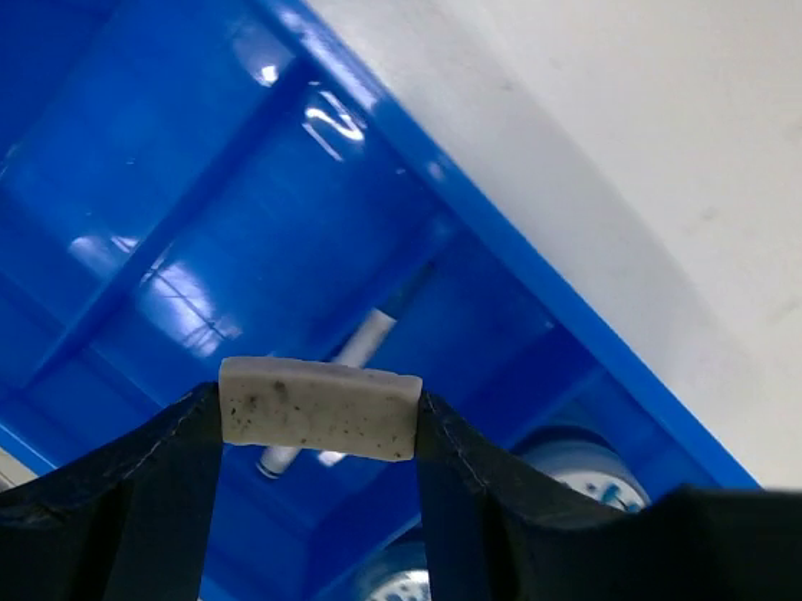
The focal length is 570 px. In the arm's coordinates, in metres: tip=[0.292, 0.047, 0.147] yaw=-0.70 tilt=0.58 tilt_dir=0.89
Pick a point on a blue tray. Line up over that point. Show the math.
Blue tray: at (145, 183)
Spot straight below the gripper: (319, 401)
Gap right in the picture ~ -0.089 m
Gap up in the picture ~ 0.052 m
Picture right, in the arm's axes = (cos(yaw), sin(yaw)) = (cos(-0.70), sin(-0.70)) = (0.765, -0.644)
Picture up, in the arm's axes = (-sin(yaw), cos(yaw)) = (0.644, 0.765)
Move = gap right * picture right + gap up * picture up = -0.089 * (0.765, -0.644) + 0.052 * (0.644, 0.765) = (-0.035, 0.097) m
Goal = tip + move = (0.292, 0.047) + (-0.035, 0.097) = (0.257, 0.144) m
Distance to move = sqrt((-0.035)**2 + 0.097**2) = 0.103 m
Lined up already (within 0.02 m)? 0.103 >= 0.02, so no
